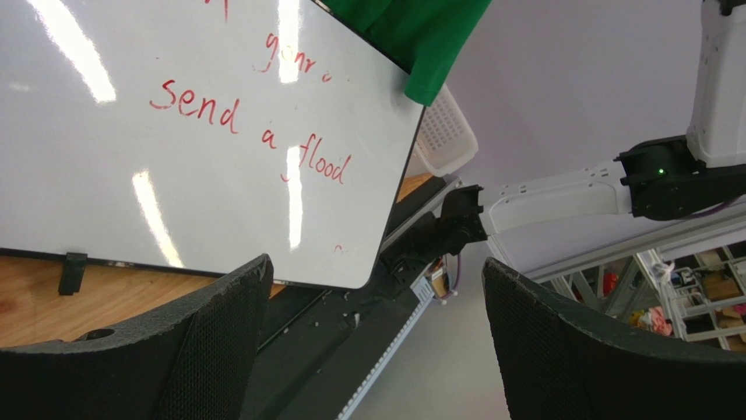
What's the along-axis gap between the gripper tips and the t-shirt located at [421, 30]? 15.4 inches.
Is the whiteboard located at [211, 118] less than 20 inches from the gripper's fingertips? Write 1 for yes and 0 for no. 1
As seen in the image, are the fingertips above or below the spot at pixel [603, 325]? Above.
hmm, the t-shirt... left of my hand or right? Right.
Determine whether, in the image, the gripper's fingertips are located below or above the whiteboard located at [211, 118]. Below.
